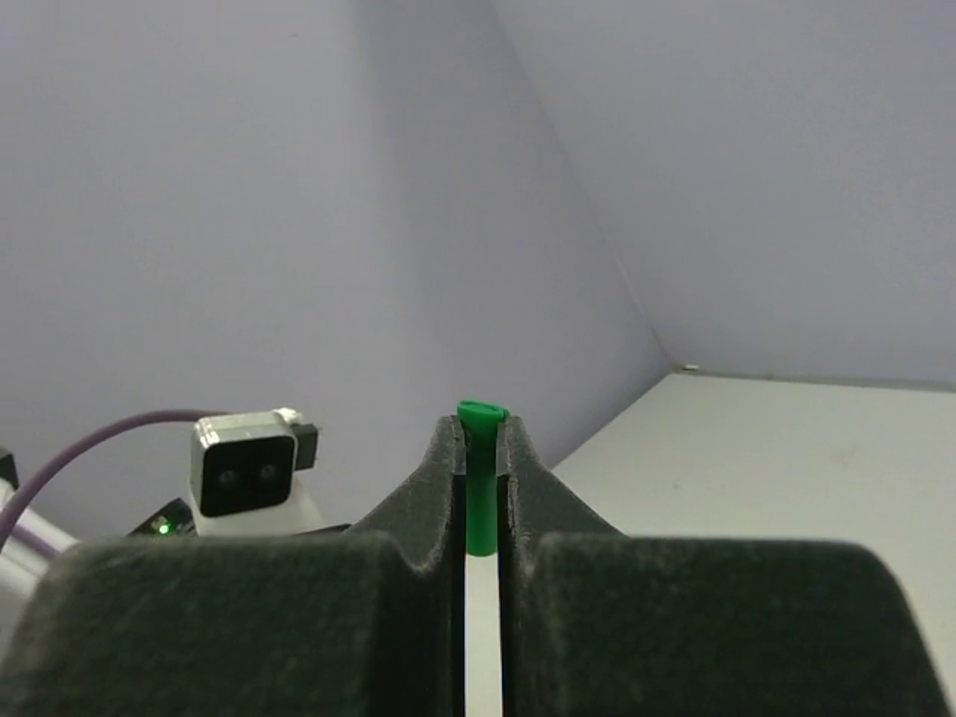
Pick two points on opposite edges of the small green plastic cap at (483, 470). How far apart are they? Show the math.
Physical size ≈ 3.6 cm
Endpoints: (483, 402), (483, 556)
Size in the image = 556 − 402 = 154 px
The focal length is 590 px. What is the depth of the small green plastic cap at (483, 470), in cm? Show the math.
Distance = focal length × physical size ÷ size in the image = 590 × 3.6 ÷ 154 = 13.8 cm
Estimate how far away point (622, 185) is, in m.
0.832
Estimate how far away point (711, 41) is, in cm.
60.5
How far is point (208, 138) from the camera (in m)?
0.699
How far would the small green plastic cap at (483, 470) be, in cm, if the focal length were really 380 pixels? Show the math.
Distance = focal length × physical size ÷ size in the image = 380 × 3.6 ÷ 154 = 8.9 cm
